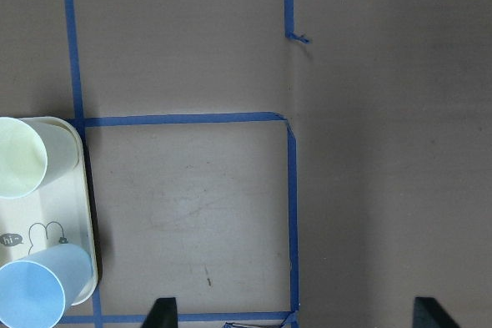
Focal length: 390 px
find the forward offset of the cup at column 42, row 283 from the fingertips along the gripper's pointing direction
=> 0.267 meters
Sideways adjustment for the cup at column 42, row 283?
=> left by 0.273 meters
